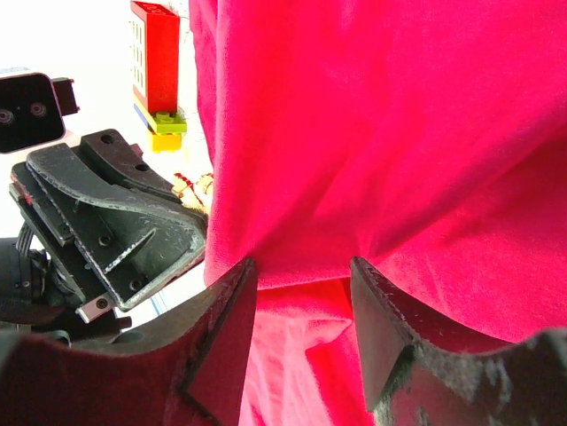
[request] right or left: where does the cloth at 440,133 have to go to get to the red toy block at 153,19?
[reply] Left
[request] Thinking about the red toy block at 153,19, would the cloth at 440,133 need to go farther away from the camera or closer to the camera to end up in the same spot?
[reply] Farther
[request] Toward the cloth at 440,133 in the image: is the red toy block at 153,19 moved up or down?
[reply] Down
